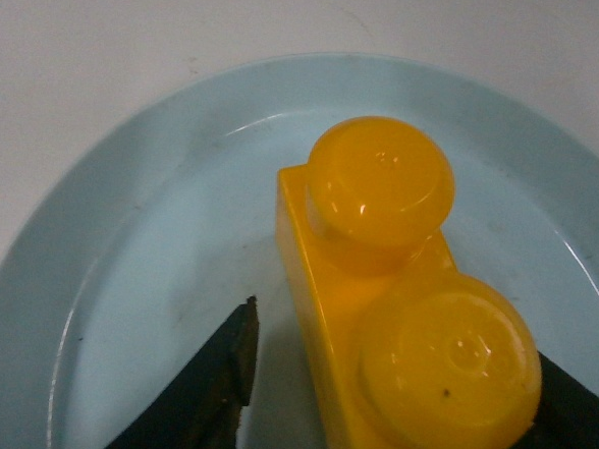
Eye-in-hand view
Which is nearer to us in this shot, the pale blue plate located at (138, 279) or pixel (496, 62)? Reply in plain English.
It's the pale blue plate located at (138, 279).
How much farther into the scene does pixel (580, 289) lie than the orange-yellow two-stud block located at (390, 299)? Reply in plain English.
Pixel (580, 289) is farther by 5.1 cm.
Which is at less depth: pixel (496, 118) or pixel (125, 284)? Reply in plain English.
pixel (125, 284)
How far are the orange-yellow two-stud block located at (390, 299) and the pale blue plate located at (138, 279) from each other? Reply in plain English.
About 7.4 cm.
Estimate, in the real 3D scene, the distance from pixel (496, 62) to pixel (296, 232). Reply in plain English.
They're about 13.7 cm apart.
